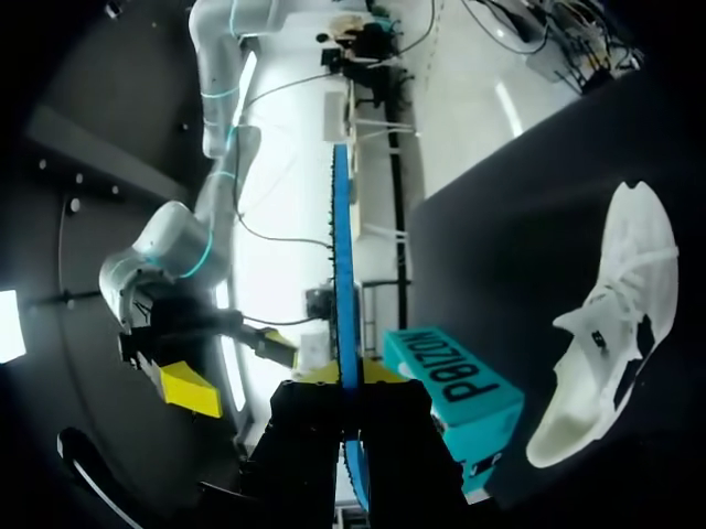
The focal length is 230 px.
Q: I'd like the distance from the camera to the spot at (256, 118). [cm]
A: Its depth is about 287.9 cm.
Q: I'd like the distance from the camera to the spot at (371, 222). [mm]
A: 3156 mm, roughly.
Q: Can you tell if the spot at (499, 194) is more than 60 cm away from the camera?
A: nope
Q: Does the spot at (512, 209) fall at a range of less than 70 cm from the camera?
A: yep
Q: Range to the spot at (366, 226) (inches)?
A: 107.4 in from the camera.
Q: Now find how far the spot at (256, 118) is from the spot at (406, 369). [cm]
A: ~393.2 cm
